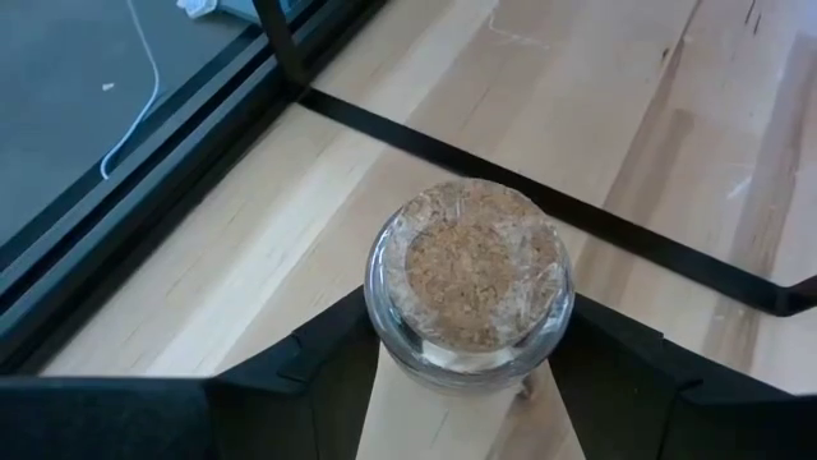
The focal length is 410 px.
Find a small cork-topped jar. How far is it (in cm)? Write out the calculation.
Location: (469, 285)
Opposite edges: (419, 194), (519, 379)
Apparent size = sqrt((519 - 419)^2 + (379 - 194)^2) = 210 px
Physical size: about 4.0 cm
Depth = focal length * physical size / apparent size = 410 * 4.0 / 210 = 7.8 cm
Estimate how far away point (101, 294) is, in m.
0.15
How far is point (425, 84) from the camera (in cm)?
19.2
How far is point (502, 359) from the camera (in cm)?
7.4
